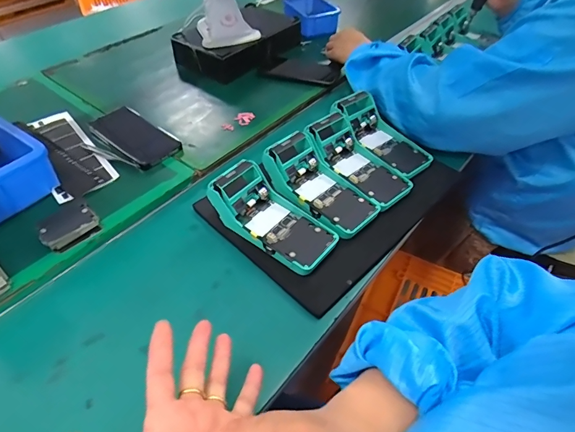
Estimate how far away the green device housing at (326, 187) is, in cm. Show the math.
Endpoints: (274, 143), (359, 231)
Actual span ≈ 17.6 cm
Span in the image = √((359 - 274)² + (231 - 143)²) = 122 px
Focal length ≈ 390 px
Distance = focal length × actual span / span in the image = 390 × 17.6 / 122 = 56.3 cm
